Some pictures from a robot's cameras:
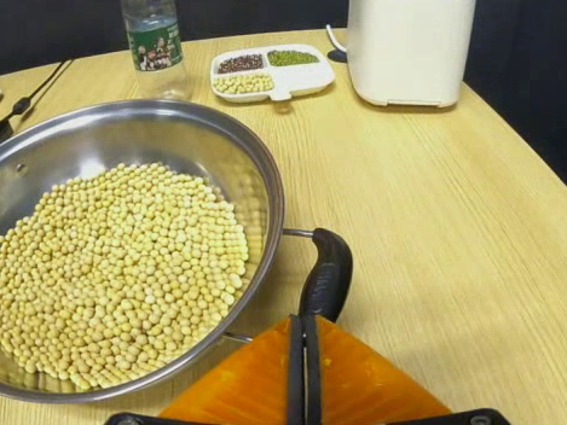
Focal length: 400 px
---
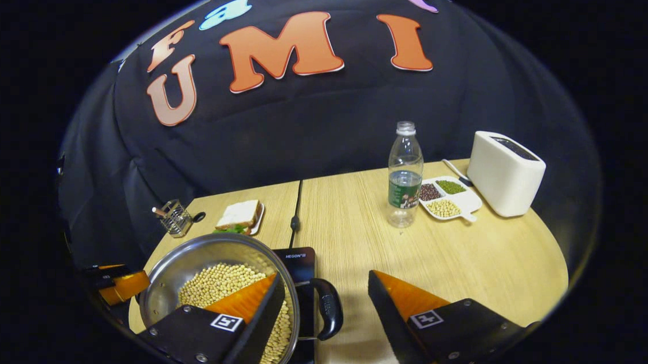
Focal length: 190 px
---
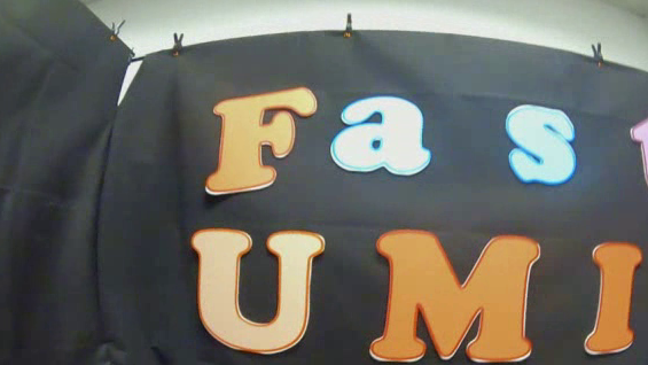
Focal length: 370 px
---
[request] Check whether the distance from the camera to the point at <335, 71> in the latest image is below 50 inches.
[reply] yes
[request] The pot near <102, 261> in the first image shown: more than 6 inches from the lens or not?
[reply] yes
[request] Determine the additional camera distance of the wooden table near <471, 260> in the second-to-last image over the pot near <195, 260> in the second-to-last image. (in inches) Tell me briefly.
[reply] 1.3 inches behind.
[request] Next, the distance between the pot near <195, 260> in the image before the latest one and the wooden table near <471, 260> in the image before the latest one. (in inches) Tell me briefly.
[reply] They're about 17.6 inches apart.
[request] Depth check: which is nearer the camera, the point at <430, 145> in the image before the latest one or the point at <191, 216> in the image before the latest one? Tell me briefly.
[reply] The point at <191, 216> in the image before the latest one is closer.
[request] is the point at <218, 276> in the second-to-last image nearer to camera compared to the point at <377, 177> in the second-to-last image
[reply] yes
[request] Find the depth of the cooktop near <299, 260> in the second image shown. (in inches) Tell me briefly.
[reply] About 10.5 inches from the camera.
